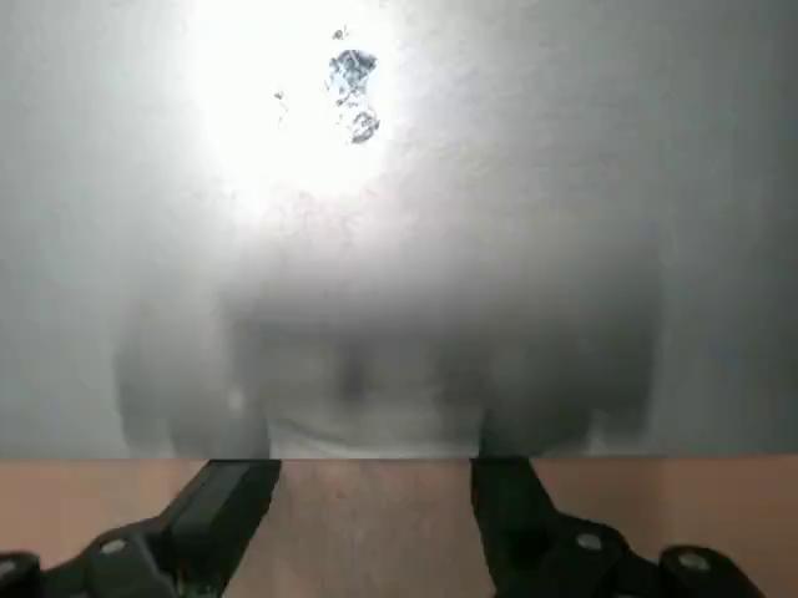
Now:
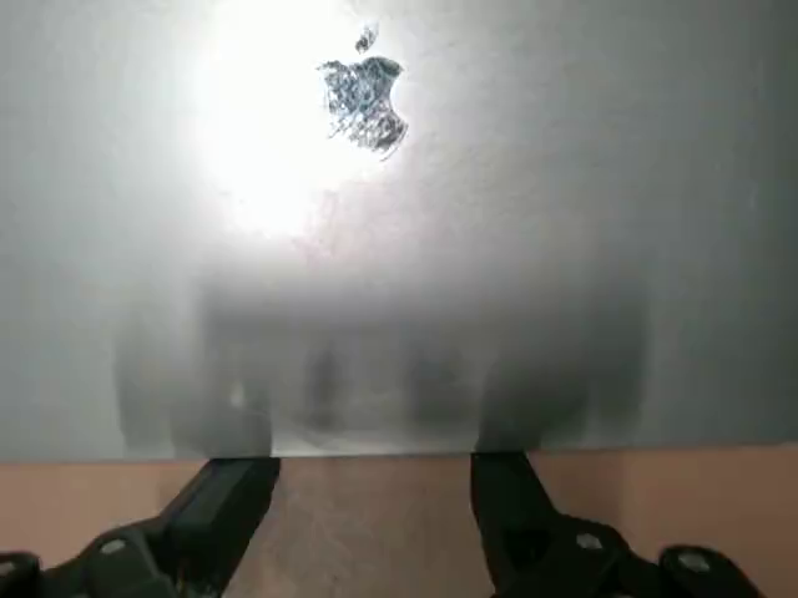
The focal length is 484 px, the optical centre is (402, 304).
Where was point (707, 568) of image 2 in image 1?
on the gripper
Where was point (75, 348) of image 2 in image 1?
out of view
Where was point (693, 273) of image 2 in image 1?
out of view
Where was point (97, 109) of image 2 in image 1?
out of view
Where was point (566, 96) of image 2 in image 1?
out of view
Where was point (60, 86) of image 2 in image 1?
out of view
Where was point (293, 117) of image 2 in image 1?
out of view
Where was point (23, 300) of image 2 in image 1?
out of view
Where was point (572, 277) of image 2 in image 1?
out of view
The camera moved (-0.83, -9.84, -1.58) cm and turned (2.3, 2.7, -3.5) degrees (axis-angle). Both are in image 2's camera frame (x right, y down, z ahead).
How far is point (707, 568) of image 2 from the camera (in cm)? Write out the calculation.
In image 1: it moves with the camera, so can't triangulate
Estimated depth: about 8.2 cm
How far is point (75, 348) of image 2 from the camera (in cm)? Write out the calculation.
In image 1: out of view, so can't triangulate
Estimated depth: about 13.4 cm
